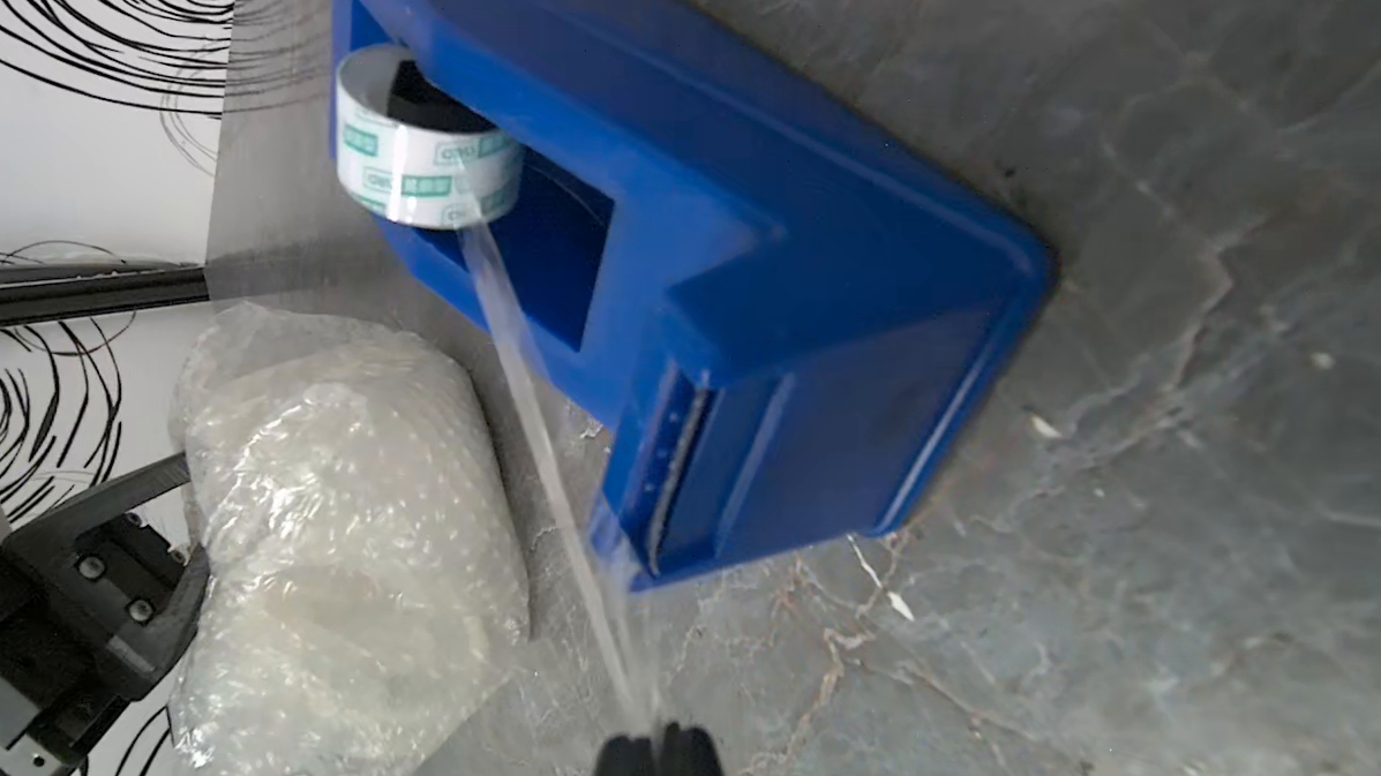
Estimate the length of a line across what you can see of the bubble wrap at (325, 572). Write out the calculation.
Physical size ≈ 9.7 cm
Opposite edges: (211, 571), (524, 576)
Apparent size = √((524 - 211)² + (576 - 571)²) = 313 px
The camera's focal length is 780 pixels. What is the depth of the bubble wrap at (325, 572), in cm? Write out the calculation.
Distance = focal length × physical size / apparent size = 780 × 9.7 / 313 = 24.2 cm
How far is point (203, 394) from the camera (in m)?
0.266
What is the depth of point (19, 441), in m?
0.779
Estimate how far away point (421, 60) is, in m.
0.141
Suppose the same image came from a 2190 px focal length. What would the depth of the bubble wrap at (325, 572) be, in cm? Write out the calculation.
Distance = focal length × physical size / apparent size = 2190 × 9.7 / 313 = 67.9 cm
